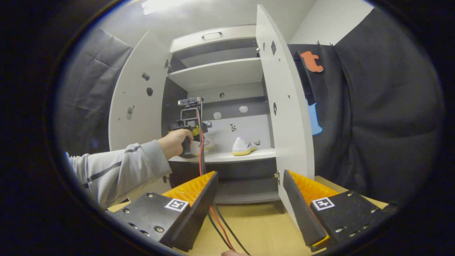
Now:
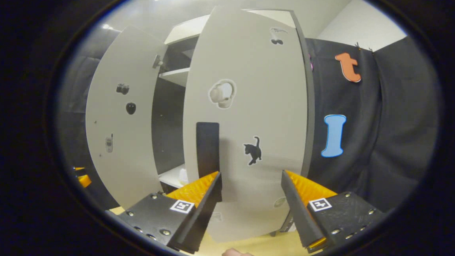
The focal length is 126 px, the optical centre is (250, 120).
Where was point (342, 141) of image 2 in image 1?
[319, 121]
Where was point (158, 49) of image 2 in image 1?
[166, 55]
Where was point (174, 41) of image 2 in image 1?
[178, 50]
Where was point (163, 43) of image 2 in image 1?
[169, 51]
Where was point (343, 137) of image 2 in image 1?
[318, 117]
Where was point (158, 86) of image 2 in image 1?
[166, 82]
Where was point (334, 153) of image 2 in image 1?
[316, 131]
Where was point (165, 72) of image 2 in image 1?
[172, 72]
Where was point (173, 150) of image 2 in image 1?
hidden
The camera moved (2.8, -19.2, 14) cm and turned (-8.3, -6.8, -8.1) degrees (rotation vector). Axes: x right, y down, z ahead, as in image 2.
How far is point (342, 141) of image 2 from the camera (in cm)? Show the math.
Match in image 1: (319, 121)
Lens distortion: too large to triangulate
Depth by eye ≈ 65.8 cm
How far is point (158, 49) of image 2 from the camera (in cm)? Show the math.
Match in image 1: (166, 55)
Lens distortion: too large to triangulate
Depth by eye ≈ 29.8 cm
